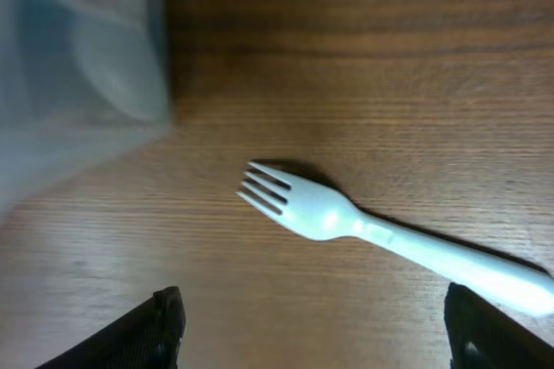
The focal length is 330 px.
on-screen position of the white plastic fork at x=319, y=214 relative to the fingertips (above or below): Above.
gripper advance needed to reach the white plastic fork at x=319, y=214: 60 mm.
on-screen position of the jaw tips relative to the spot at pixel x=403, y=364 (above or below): Above.
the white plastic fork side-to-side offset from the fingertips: 6 mm right.
